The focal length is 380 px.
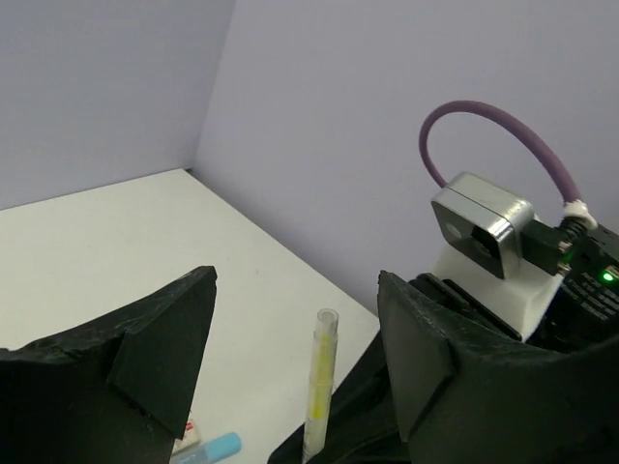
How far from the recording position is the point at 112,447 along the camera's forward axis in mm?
77

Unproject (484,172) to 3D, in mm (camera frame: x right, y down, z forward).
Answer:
(305, -110, 661)

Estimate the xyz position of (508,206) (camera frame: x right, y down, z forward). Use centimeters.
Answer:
(8.7, -1.3, 16.5)

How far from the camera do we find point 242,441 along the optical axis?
1.664ft

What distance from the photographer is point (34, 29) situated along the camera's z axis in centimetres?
52.9

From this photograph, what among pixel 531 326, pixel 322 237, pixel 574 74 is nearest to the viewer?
pixel 531 326

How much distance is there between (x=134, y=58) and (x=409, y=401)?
765 millimetres

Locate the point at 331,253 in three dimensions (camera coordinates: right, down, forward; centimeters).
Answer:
(5.0, 4.2, 87.4)

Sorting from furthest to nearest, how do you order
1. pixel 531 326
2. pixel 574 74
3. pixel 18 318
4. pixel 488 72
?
pixel 488 72
pixel 574 74
pixel 18 318
pixel 531 326

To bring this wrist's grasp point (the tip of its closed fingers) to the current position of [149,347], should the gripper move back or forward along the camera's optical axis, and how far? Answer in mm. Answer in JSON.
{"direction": "back", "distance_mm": 59}

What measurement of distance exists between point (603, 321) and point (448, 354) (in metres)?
0.190

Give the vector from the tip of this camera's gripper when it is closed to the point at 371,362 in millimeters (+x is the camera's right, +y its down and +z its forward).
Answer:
(39, 50, 49)

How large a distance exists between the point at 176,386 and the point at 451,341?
0.254 feet

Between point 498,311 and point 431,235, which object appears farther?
point 431,235

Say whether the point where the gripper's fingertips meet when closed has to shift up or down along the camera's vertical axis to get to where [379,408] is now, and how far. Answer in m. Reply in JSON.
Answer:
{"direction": "down", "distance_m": 0.066}

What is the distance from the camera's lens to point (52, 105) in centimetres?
61.4

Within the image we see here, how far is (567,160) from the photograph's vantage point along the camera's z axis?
0.593 metres

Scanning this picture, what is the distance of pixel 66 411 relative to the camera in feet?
0.200

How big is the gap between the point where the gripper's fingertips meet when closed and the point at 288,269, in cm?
68.0

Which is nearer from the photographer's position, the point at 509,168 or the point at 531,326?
the point at 531,326

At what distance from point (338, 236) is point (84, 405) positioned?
791 mm

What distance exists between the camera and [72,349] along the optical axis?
69 millimetres

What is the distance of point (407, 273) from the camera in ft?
2.612

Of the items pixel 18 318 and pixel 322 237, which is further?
pixel 322 237

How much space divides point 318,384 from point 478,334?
0.092 m

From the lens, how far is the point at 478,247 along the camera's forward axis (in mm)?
182

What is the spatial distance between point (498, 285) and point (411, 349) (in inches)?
4.50
